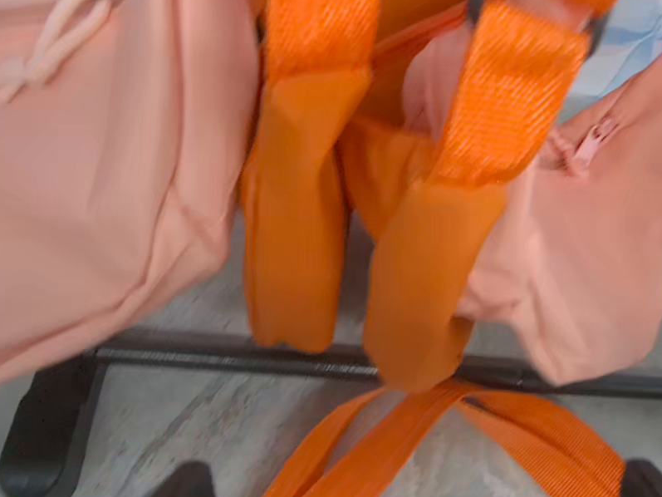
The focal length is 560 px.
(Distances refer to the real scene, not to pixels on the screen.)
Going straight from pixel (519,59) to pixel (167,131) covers 11 centimeters.
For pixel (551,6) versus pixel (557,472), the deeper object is pixel (557,472).
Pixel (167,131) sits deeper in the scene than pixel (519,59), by 7 centimeters.
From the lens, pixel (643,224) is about 31 centimeters away.
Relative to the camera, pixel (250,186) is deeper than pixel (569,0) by 8 centimeters.
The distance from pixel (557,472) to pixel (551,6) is 28 centimeters.
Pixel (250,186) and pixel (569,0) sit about 11 centimeters from each other.
